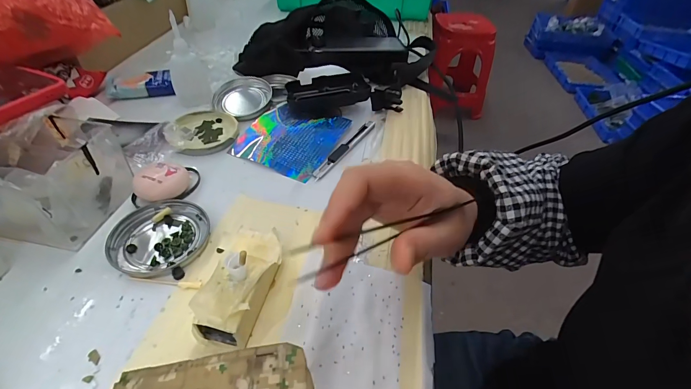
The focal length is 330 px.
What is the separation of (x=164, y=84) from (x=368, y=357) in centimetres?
43.8

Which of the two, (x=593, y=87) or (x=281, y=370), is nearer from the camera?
(x=281, y=370)

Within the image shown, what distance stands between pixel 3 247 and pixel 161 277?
135 millimetres

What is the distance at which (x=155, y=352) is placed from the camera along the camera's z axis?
227mm

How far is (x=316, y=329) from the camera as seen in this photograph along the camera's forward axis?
0.798 ft

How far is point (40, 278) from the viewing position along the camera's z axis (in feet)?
0.857

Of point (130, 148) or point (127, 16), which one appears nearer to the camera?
point (130, 148)

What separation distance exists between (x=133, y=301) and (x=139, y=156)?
169 mm

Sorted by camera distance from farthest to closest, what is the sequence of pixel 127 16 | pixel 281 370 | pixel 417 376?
pixel 127 16 > pixel 417 376 > pixel 281 370

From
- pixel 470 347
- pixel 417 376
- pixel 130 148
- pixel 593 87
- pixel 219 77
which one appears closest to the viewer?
pixel 417 376

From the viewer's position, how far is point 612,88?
2116 millimetres

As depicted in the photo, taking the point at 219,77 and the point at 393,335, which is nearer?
the point at 393,335

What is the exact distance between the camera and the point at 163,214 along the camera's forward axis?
309 millimetres

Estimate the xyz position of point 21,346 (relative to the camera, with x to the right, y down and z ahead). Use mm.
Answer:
(-219, 103, 225)

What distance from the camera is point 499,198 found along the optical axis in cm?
25.0

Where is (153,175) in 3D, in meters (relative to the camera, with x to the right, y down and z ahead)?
(-0.182, -0.018, 0.315)

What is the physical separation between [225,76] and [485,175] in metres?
0.401

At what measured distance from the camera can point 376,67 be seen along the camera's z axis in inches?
20.13

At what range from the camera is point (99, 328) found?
23.6 cm

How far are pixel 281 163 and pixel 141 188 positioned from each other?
13.7 centimetres

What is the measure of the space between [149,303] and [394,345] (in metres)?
0.185

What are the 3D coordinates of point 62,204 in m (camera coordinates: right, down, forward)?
(-0.222, 0.008, 0.260)

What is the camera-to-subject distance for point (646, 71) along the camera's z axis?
81.48 inches
